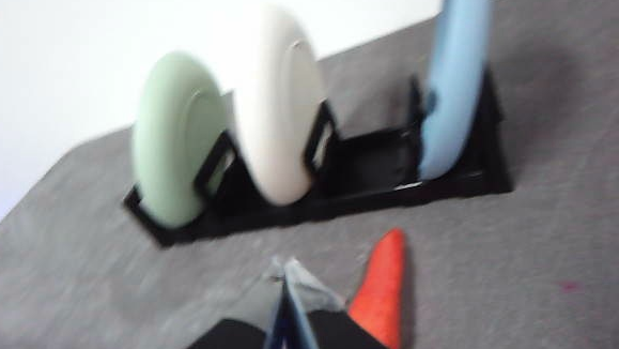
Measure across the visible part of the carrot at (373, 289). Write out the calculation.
Actual size ≈ 3.1 cm
Edges: (358, 289), (400, 291)
Apparent size = √((400 - 358)² + (291 - 289)²) = 42 px
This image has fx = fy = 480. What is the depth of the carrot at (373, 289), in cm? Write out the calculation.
Distance from the camera = focal length · actual size / apparent size = 480 · 3.1 / 42 = 35.4 cm
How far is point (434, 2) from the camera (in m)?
0.723
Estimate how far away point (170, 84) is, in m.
0.463
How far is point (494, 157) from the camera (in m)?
0.395
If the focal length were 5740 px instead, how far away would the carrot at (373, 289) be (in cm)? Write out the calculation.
Distance from the camera = focal length · actual size / apparent size = 5740 · 3.1 / 42 = 423.7 cm
